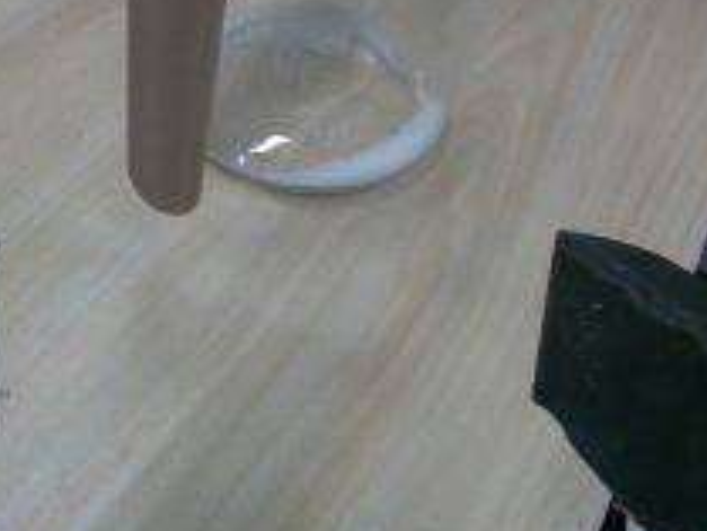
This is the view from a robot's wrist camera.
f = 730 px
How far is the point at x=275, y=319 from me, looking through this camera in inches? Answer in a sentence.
Judging by eye, the point at x=275, y=319 is 6.4 inches from the camera.
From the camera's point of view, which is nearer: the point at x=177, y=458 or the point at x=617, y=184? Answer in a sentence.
The nearer to the camera, of the point at x=177, y=458 and the point at x=617, y=184, is the point at x=177, y=458.
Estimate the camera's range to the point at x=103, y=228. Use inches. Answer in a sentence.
From the viewpoint of this photo, the point at x=103, y=228 is 6.6 inches away.
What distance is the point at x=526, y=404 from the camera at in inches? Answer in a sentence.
The point at x=526, y=404 appears at a camera distance of 6.5 inches.
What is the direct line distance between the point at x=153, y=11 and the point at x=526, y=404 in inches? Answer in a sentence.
The point at x=526, y=404 lies at a distance from the point at x=153, y=11 of about 4.3 inches.
